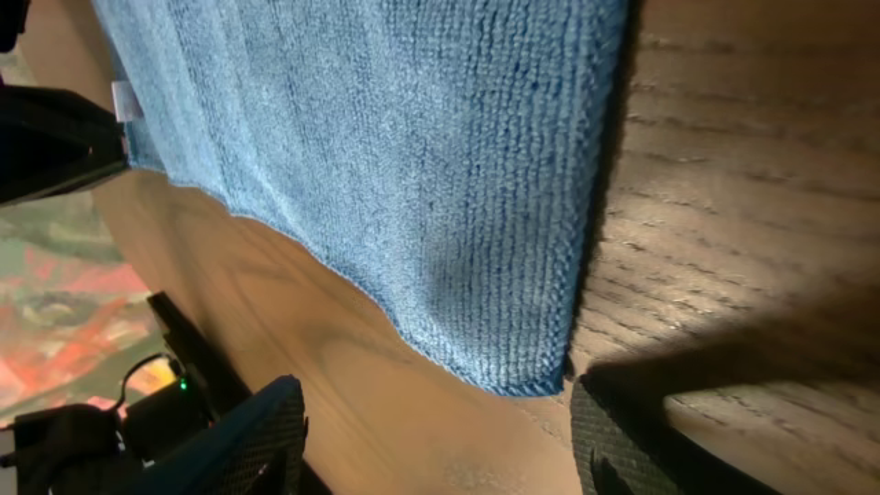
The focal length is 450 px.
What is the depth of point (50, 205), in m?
1.011
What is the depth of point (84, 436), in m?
0.390
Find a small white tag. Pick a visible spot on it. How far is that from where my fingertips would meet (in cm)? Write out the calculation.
Where the fingertips would meet: at (435, 408), depth: about 9.5 cm
Small white tag: at (127, 105), depth: about 25.5 cm
Ahead = object depth - fingertip depth = 25.5 - 9.5 = 16.0 cm
Right of the fingertips: about -17.8 cm
Down from the fingertips: about -11.6 cm
Distance = sqrt(ahead^2 + right^2 + down^2) = sqrt(16.0^2 + (-17.8)^2 + (-11.6)^2) = 26.6 cm
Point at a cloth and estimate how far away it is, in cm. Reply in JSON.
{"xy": [382, 124], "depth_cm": 10.3}
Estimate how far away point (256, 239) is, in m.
0.211
